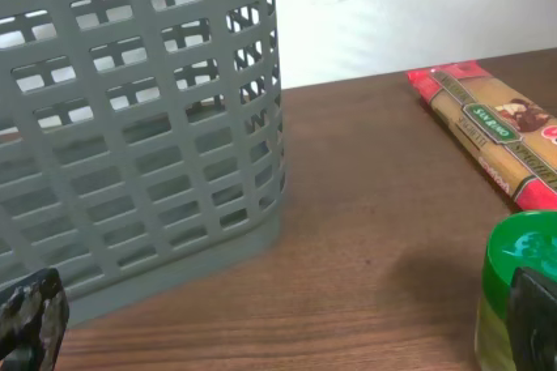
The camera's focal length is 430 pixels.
* **viewer distance to the container seen at (556, 242):** 200mm
* **the container seen at (556, 242) left-right relation to gripper:** Right
